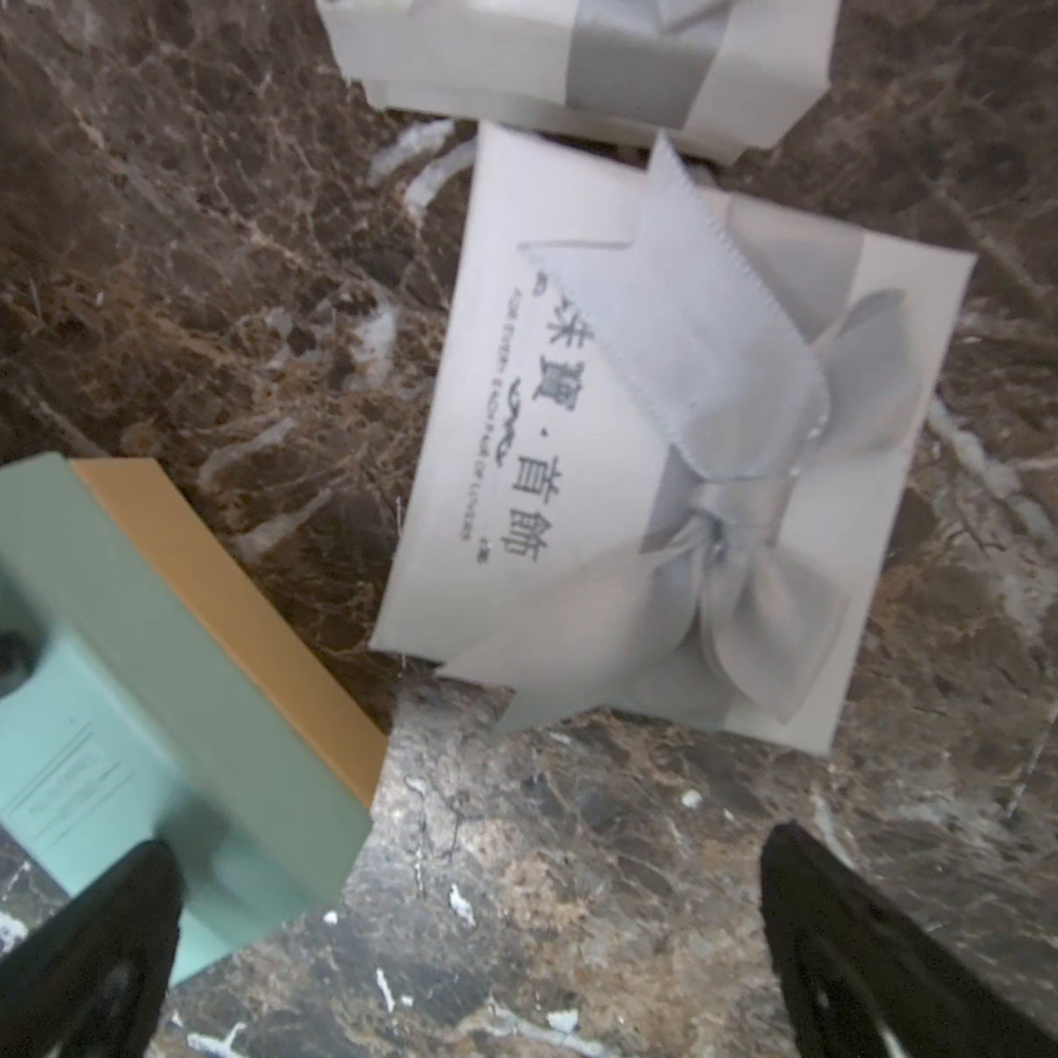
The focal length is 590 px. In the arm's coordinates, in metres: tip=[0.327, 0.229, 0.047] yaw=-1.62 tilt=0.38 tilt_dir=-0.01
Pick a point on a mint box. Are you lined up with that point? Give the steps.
Mint box: pixel (173, 641)
Where the gripper would land: (473, 755)
Offset right in the picture ≈ -0.050 m
Offset up in the picture ≈ 0.032 m
Picture right, in the arm's axes = (cos(yaw), sin(yaw)) = (cos(-1.62), sin(-1.62)) = (-0.049, -0.999)
Picture up, in the arm's axes = (-sin(yaw), cos(yaw)) = (0.999, -0.049)
Move = offset right × picture right + offset up × picture up = -0.050 × (-0.049, -0.999) + 0.032 × (0.999, -0.049) = (0.034, 0.048) m
Goal = tip + move = (0.327, 0.229) + (0.034, 0.048) = (0.361, 0.277) m
Length of the move = √(0.034² + 0.048²) = 0.059 m
Lined up (within 0.02 m)? 0.059 ≥ 0.02, so no
